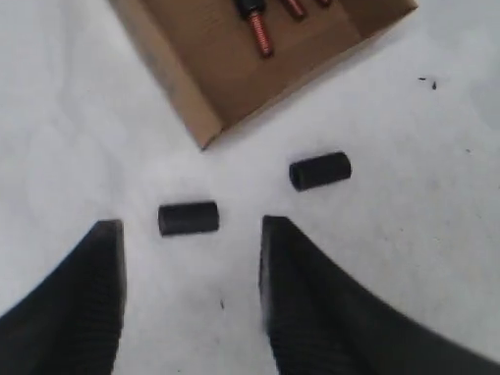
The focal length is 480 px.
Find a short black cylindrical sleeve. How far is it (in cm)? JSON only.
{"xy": [188, 219], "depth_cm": 26.3}
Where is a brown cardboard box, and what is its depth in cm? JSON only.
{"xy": [151, 26], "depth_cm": 24.3}
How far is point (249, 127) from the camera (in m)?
0.29
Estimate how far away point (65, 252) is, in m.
0.26
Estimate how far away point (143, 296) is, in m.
0.26
